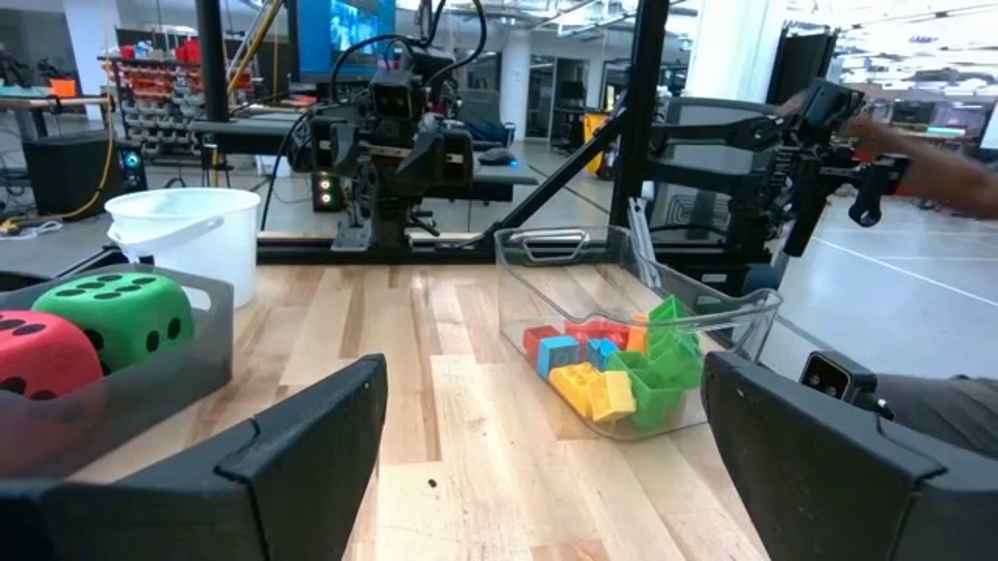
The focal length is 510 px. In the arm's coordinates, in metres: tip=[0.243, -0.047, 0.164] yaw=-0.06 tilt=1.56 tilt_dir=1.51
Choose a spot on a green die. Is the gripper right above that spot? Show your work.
Green die: at (127, 306)
Where the gripper would land: below the picture
Error right in the picture ≈ -0.284 m
Error up in the picture ≈ 0.243 m
Picture right, in the arm's axes = (cos(yaw), sin(yaw)) = (cos(-0.06), sin(-0.06)) = (0.998, -0.060)
Picture up, in the arm's axes = (-sin(yaw), cos(yaw)) = (0.060, 0.998)
Move = error right * picture right + error up * picture up = -0.284 * (0.998, -0.060) + 0.243 * (0.060, 0.998) = (-0.269, 0.260) m
New position = tip + move = (0.243, -0.047) + (-0.269, 0.260) = (-0.026, 0.213) m
Distance to move = sqrt((-0.269)^2 + 0.260^2) = 0.374 m
Lined up (within 0.02 m)? 0.374 >= 0.02, so no
